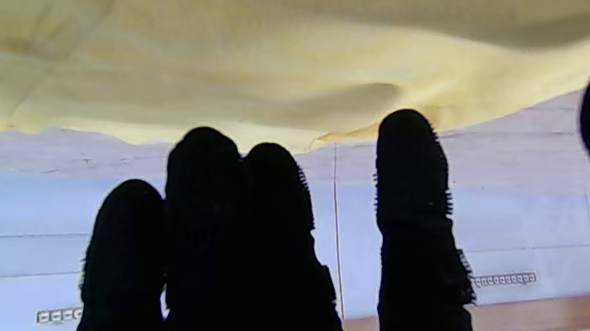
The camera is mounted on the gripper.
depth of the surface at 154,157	9.5 inches
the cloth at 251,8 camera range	3.5 inches
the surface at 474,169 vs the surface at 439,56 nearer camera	the surface at 439,56
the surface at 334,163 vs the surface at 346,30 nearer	the surface at 346,30
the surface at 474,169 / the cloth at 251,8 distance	9.8 inches
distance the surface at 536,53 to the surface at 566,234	16.1 inches
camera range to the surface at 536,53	4.2 inches
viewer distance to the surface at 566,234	17.2 inches
